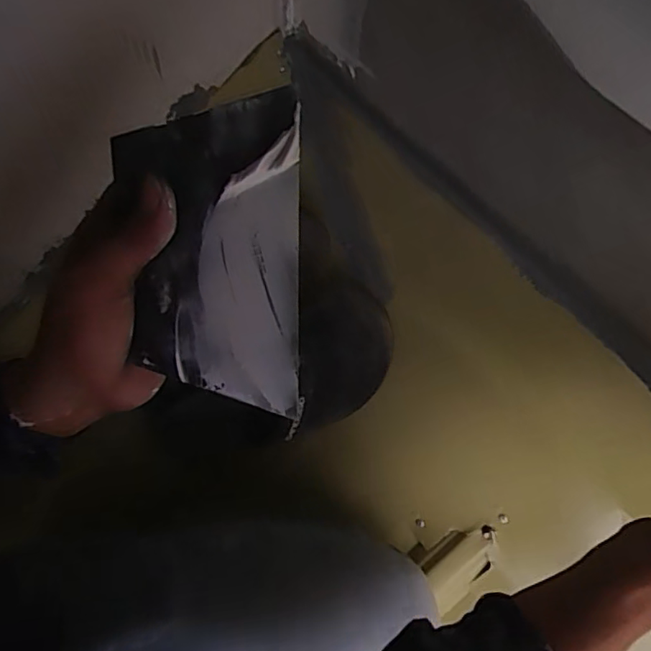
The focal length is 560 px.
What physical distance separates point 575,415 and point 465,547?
159 millimetres

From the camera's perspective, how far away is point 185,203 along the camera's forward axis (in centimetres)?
26.8

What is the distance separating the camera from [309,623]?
1.414ft

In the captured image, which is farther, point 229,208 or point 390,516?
point 390,516

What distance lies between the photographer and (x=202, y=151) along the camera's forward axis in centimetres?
26.3

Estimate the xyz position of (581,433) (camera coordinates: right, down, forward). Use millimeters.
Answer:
(225, 95, 493)

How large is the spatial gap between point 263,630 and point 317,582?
0.188 feet

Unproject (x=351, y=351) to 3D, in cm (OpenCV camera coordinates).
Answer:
(2.5, 2.4, 52.4)

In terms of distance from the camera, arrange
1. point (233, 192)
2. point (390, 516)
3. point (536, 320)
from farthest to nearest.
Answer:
point (390, 516), point (536, 320), point (233, 192)

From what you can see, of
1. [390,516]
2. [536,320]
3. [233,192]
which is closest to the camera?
[233,192]

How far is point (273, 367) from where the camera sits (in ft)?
0.892

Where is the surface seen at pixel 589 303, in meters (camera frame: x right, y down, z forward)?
(0.183, -0.015, 0.387)

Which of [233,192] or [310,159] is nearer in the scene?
[233,192]

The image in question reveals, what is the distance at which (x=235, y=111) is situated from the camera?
256 millimetres

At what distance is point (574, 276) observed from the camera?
37.9cm

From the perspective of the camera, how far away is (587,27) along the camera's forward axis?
0.257m

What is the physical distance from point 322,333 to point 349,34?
25.9 centimetres

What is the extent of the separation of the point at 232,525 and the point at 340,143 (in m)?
0.358

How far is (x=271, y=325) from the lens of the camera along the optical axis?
26.9cm

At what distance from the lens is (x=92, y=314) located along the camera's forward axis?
0.264 metres

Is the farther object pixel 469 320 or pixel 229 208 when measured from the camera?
pixel 469 320

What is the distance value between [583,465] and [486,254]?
0.205 meters

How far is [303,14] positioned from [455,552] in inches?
18.88
